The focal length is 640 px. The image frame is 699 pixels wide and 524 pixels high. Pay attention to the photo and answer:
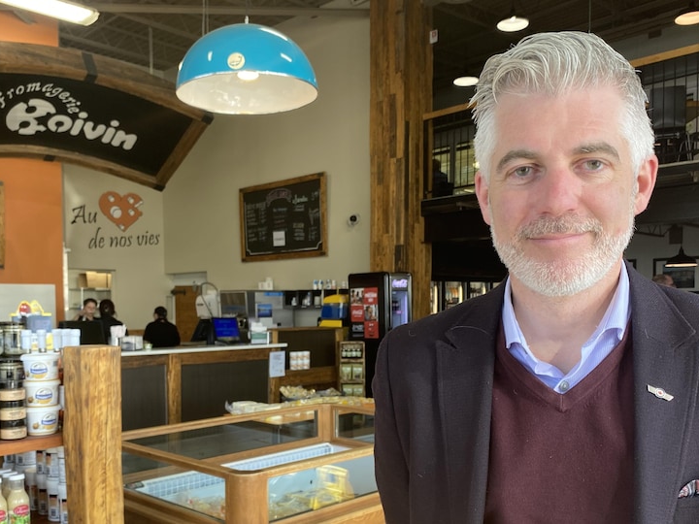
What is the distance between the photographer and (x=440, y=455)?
3.91 feet

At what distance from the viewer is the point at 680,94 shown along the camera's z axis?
6509 mm

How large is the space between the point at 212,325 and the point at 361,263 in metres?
3.23

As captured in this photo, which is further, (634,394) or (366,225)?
(366,225)

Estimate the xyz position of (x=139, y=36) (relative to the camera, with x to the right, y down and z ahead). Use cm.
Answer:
(-368, -396, 1116)

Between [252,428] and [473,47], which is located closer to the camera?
[252,428]

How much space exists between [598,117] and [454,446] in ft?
2.11

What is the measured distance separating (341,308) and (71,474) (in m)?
6.65

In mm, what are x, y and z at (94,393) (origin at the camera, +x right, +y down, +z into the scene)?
(-833, 430, 2083)

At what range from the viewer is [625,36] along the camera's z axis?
10.4 m

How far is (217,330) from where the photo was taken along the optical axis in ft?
21.9

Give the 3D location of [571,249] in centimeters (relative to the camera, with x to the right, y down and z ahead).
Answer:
(39, -2, 112)

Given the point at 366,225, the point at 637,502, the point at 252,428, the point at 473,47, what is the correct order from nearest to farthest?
the point at 637,502, the point at 252,428, the point at 366,225, the point at 473,47

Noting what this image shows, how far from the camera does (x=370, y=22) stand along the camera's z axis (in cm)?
904

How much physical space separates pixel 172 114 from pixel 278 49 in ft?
11.3

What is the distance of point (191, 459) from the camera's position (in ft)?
8.16

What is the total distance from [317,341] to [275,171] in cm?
386

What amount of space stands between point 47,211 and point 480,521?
283 inches

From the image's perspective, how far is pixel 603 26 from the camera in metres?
10.3

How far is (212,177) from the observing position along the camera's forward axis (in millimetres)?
12161

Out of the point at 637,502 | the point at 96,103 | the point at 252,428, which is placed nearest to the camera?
the point at 637,502

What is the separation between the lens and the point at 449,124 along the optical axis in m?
8.81

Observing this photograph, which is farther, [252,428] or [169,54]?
[169,54]
